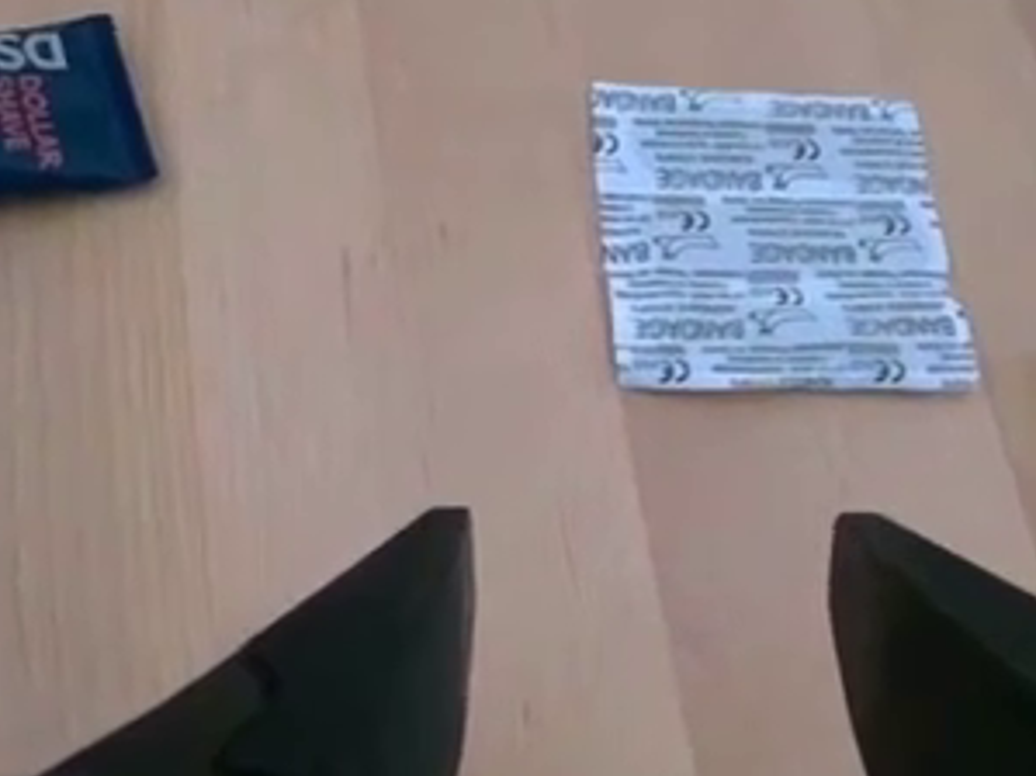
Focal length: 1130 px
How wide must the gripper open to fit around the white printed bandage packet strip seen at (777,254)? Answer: About 8.8 centimeters
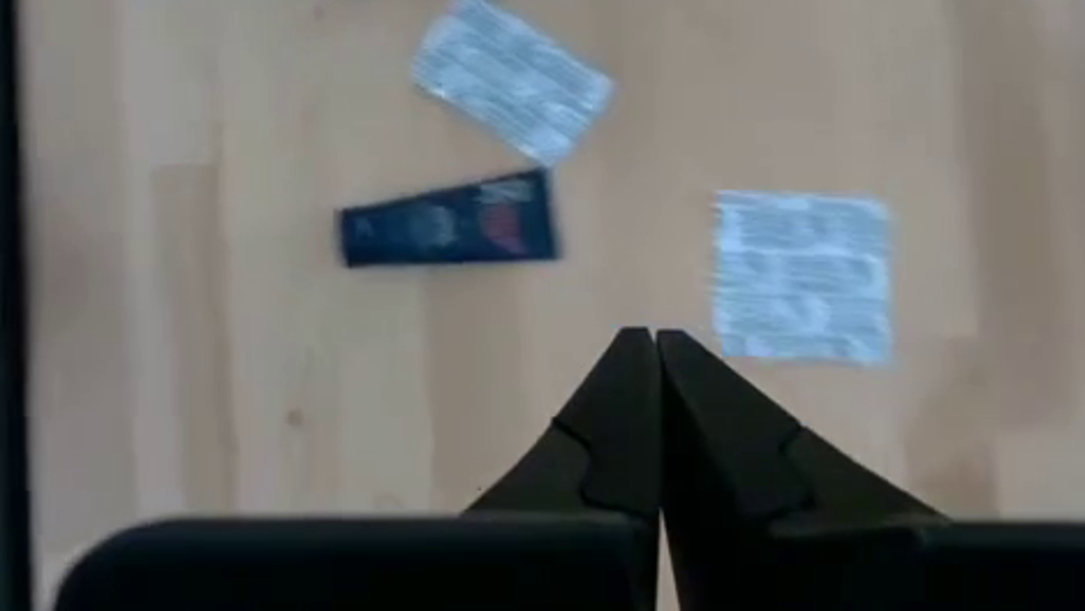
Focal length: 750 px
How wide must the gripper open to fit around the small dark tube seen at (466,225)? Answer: About 3.4 centimeters
